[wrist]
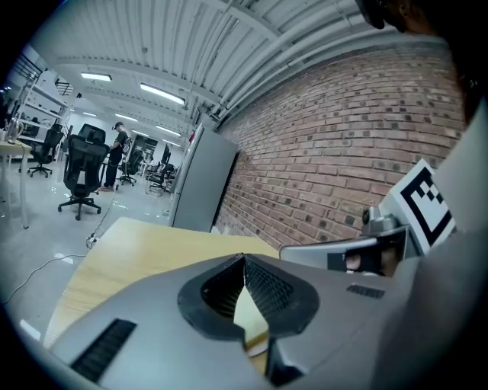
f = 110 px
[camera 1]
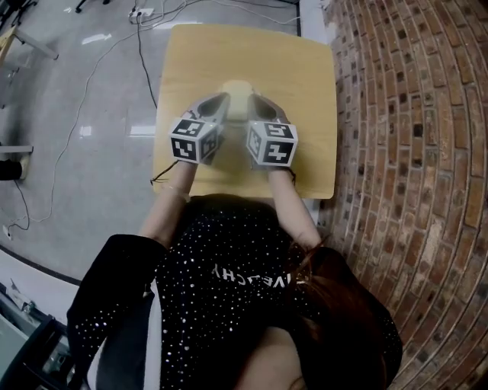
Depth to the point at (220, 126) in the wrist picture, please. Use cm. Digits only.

320

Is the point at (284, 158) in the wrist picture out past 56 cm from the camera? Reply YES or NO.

YES

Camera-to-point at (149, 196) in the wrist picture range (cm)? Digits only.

302

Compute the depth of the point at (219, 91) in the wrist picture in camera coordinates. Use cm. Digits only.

212

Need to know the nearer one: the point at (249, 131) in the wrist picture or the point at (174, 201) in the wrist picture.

point at (174, 201) in the wrist picture

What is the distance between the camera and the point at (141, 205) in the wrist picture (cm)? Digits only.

223

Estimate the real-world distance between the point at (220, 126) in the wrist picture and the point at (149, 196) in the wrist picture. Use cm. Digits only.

315

